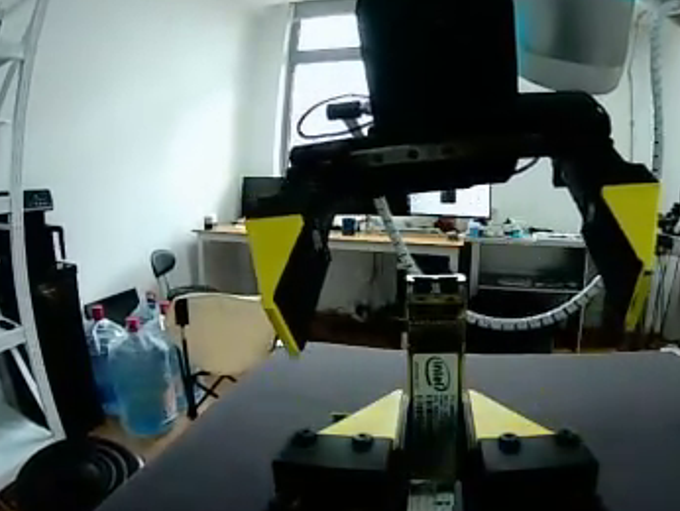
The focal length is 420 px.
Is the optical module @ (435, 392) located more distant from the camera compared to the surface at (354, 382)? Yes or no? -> no
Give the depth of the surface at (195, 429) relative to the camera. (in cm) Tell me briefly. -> The camera sees the surface at (195, 429) at a depth of 42.4 centimetres.
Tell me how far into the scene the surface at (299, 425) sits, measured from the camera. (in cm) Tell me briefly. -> Along the camera's viewing axis, the surface at (299, 425) is 44.1 centimetres out.
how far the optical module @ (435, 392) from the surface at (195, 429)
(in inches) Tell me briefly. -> Measured in 3D, the distance from the optical module @ (435, 392) to the surface at (195, 429) is 15.8 inches.
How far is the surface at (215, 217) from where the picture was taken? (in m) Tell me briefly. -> Seen from the camera, the surface at (215, 217) lies at a depth of 2.980 metres.
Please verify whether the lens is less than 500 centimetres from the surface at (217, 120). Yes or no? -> yes
